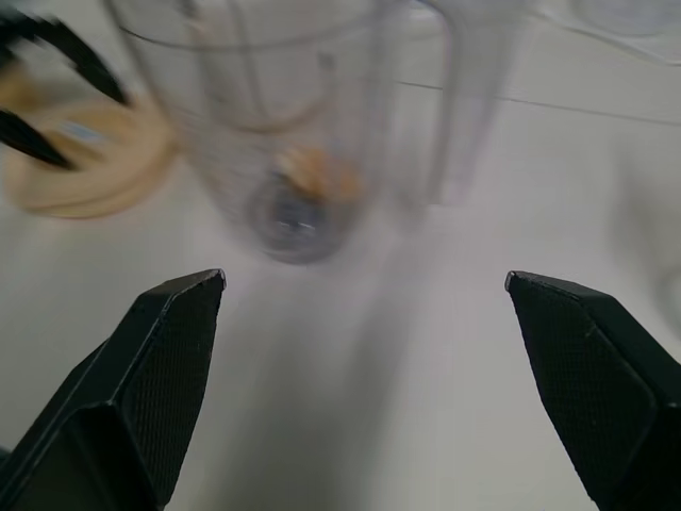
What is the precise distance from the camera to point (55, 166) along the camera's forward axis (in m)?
0.321

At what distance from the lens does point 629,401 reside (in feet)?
0.201

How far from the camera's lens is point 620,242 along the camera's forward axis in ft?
0.885

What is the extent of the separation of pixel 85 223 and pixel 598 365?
0.333m

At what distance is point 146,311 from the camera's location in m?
0.071

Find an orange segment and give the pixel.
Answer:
[320,175]

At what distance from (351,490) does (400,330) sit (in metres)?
0.087

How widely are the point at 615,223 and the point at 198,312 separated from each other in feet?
0.956

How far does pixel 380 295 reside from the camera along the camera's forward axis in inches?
10.16

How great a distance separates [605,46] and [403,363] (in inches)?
14.84

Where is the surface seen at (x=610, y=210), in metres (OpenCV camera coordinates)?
(0.189, -0.031, 0.285)

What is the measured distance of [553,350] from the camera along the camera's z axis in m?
0.081

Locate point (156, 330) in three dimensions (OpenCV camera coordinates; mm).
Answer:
(-29, 12, 67)

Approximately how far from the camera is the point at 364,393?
0.225 meters

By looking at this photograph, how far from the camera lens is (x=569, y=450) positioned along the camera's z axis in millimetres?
75

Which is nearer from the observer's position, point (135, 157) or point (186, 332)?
point (186, 332)

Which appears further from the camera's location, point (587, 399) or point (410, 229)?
point (410, 229)

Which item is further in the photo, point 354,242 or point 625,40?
point 625,40
